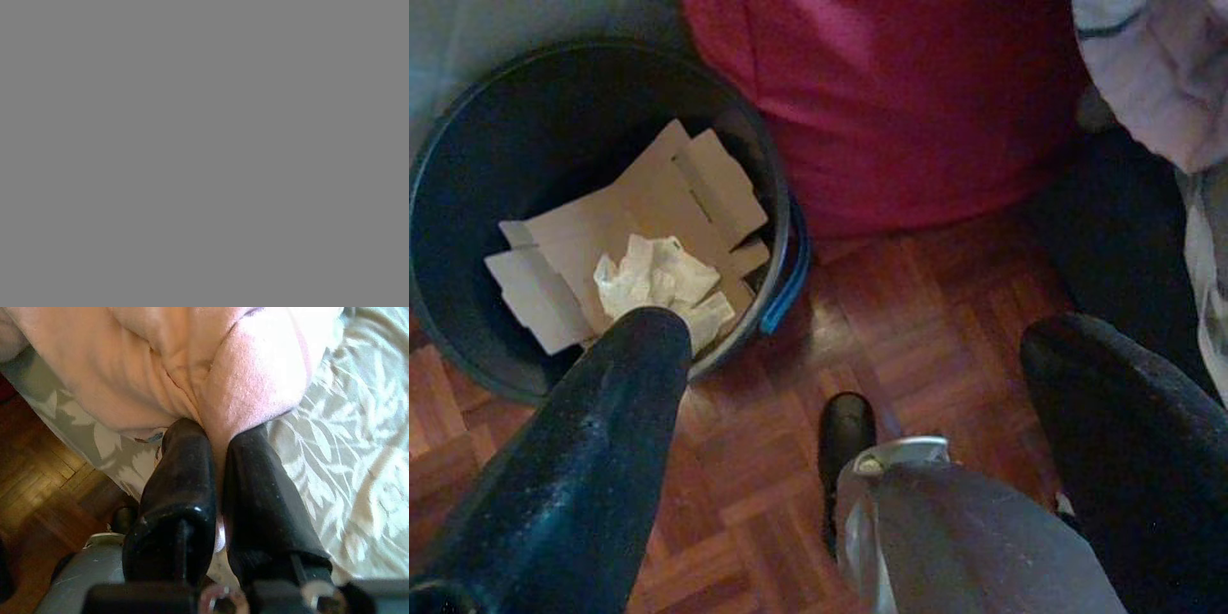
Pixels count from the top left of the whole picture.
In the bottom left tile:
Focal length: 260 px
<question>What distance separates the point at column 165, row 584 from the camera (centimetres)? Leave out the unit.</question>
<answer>5.6</answer>
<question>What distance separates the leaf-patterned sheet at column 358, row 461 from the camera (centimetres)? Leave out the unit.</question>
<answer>19.8</answer>
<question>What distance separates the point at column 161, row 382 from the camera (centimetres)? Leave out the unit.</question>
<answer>8.9</answer>
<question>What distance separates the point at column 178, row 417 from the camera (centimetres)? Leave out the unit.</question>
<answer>9.0</answer>
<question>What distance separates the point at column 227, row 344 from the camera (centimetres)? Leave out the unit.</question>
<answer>6.9</answer>
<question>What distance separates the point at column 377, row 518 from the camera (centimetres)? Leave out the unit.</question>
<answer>20.0</answer>
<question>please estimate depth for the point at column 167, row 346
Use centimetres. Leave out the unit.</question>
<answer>8.1</answer>
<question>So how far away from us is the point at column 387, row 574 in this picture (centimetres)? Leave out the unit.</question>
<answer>20.1</answer>
